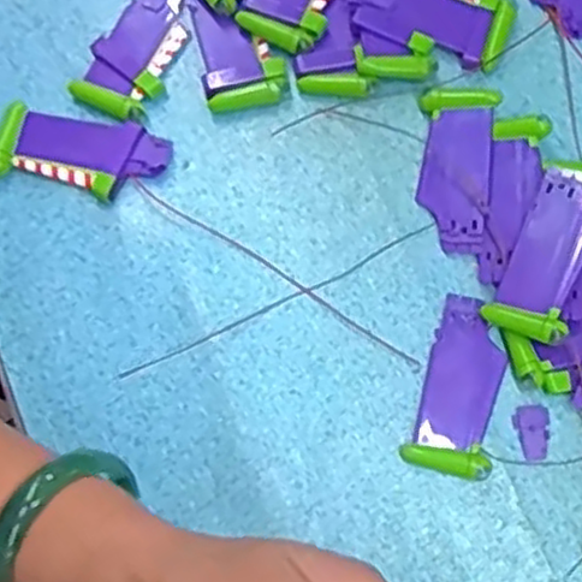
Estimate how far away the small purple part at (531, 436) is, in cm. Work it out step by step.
Edges: (528, 404), (536, 462)
True size ≈ 2.9 cm
Apparent size = √((536 − 528)² + (462 − 404)²) = 59 px
Focal length ≈ 830 px
Distance from the camera = focal length × true size / apparent size = 830 × 2.9 / 59 = 40.8 cm
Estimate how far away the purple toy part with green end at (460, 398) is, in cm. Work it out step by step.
Edges: (479, 301), (426, 469)
True size ≈ 8.8 cm
Apparent size = √((479 − 426)² + (469 − 301)²) = 176 px
Distance from the camera = focal length × true size / apparent size = 830 × 8.8 / 176 = 41.5 cm
